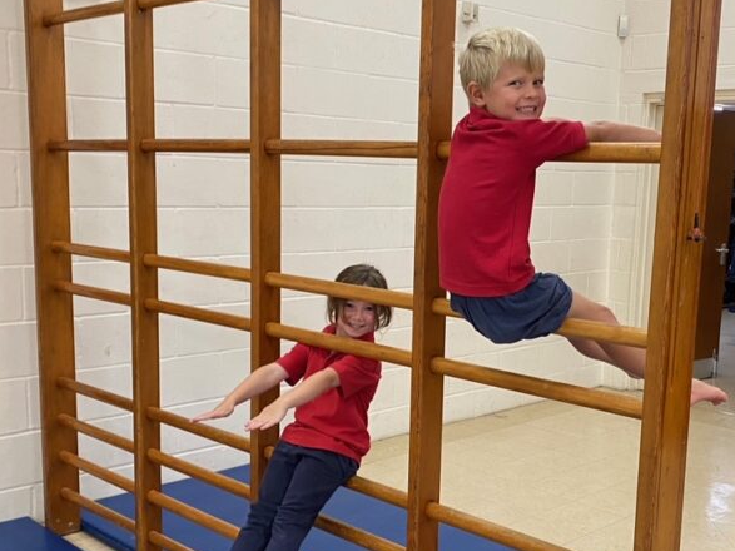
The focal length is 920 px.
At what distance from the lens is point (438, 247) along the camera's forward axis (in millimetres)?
2202

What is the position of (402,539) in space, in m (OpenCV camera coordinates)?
(0.13, 1.00, 3.44)

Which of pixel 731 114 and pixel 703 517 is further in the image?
pixel 731 114

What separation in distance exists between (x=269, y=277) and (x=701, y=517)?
2403 millimetres

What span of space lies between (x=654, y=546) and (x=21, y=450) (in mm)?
2782

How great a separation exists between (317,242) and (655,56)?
2886 millimetres

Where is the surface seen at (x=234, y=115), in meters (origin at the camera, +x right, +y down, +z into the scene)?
(-0.60, -0.73, 4.41)

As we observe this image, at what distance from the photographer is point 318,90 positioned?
185 inches

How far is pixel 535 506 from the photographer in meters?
4.05

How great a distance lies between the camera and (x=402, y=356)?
2282 millimetres

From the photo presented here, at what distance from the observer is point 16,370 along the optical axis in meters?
3.77

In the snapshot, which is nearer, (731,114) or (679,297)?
(679,297)

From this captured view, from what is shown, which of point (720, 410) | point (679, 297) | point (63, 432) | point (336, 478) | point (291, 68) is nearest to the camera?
point (679, 297)

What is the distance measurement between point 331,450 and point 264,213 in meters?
0.70

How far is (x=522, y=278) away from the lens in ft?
6.52

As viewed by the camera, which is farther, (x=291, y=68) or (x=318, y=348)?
(x=291, y=68)

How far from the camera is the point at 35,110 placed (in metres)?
3.62

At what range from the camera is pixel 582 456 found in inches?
192

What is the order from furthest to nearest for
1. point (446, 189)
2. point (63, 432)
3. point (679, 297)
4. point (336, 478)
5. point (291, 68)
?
point (291, 68), point (63, 432), point (336, 478), point (446, 189), point (679, 297)

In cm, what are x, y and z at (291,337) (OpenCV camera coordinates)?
(-21, 17, 258)

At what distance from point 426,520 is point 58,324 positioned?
1965 millimetres

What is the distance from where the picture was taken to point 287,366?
103 inches

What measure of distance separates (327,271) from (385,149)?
8.17 ft
